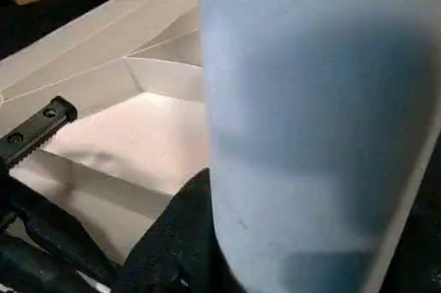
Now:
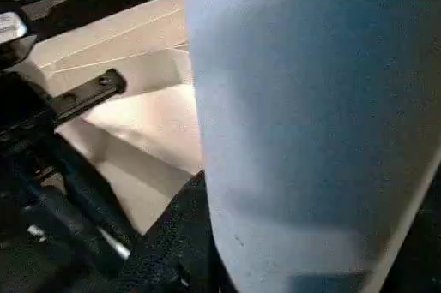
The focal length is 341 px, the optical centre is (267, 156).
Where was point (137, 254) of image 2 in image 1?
on the gripper
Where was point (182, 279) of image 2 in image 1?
on the gripper
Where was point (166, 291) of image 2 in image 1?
on the gripper
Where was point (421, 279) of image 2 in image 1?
on the gripper
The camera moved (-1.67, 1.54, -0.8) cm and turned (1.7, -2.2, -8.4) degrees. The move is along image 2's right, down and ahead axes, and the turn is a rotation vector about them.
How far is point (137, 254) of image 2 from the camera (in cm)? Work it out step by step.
In image 1: it moves with the camera, so can't triangulate
Estimated depth ≈ 6.8 cm
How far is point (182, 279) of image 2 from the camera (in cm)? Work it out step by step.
In image 1: it moves with the camera, so can't triangulate
Estimated depth ≈ 6.4 cm
